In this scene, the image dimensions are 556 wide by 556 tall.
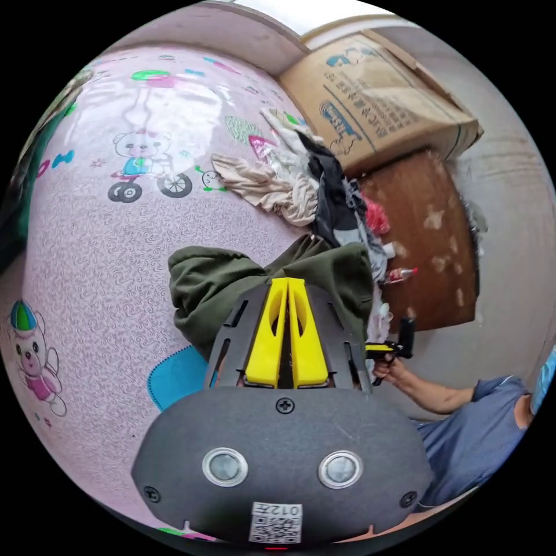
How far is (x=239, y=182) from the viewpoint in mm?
292

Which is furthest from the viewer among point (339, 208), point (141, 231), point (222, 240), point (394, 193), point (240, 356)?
point (394, 193)

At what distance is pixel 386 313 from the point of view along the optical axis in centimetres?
90.7

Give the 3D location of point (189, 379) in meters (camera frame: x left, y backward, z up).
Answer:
(0.119, -0.167, -0.125)

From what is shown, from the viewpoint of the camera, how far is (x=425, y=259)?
0.742 metres

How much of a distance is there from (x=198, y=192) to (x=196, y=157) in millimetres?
94

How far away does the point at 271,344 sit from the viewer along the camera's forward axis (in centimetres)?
7.4

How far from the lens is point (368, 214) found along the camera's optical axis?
0.783 m

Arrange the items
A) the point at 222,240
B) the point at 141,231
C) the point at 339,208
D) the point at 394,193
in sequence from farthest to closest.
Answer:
the point at 394,193, the point at 339,208, the point at 222,240, the point at 141,231

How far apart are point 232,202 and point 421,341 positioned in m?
1.315

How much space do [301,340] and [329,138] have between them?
1.149 m

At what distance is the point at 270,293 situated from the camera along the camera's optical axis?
0.106 m

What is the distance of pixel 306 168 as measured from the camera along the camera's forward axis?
1.581ft

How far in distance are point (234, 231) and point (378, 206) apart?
0.890 meters

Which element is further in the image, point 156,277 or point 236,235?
point 236,235

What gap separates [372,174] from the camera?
0.773m

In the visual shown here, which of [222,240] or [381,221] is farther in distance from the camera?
[381,221]

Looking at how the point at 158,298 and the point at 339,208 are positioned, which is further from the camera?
the point at 339,208

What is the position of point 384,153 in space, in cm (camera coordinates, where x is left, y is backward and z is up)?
(-57.3, -61.7, 71.2)

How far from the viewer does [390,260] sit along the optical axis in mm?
891

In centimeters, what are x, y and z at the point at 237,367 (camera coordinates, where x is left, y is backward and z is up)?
(1.9, -6.3, -3.7)

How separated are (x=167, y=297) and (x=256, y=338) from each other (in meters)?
0.166

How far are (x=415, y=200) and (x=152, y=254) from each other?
3.770 ft
